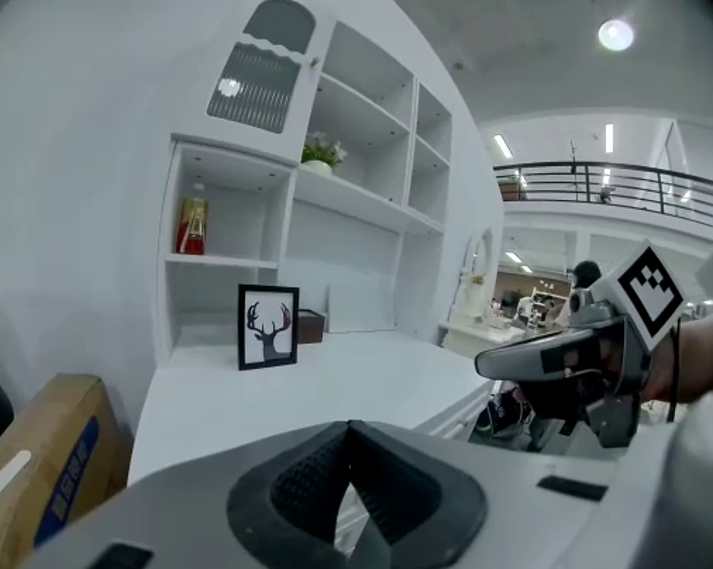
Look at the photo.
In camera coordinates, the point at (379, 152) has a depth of 84.7 centimetres.
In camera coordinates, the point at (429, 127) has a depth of 99.1 centimetres.
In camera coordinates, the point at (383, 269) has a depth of 107.2 centimetres.
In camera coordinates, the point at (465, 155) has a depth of 136.7 centimetres.
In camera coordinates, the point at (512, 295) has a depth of 434.4 centimetres.
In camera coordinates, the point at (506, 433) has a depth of 122.2 centimetres.
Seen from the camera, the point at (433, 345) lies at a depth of 91.2 centimetres.
